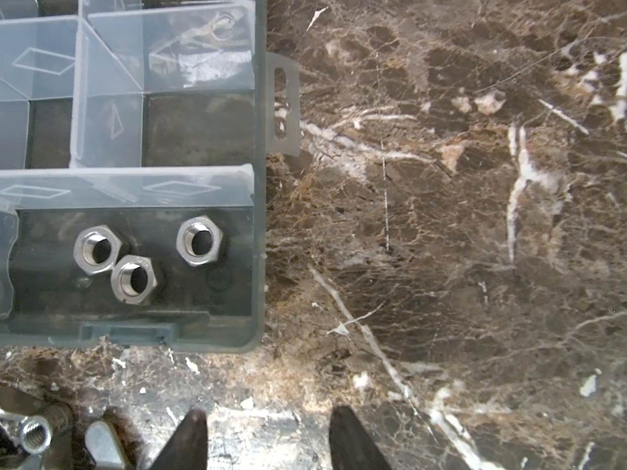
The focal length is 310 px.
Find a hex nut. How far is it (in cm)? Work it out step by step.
Location: (198, 225)
Edges: (181, 224), (217, 259)
Apparent size = √((217 − 181)² + (259 − 224)²) = 50 px
Real size ≈ 2.6 cm
Depth = focal length × real size / apparent size = 310 × 2.6 / 50 = 16.1 cm
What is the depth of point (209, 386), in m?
0.167
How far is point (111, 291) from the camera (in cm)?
17.6
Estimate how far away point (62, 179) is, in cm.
12.8
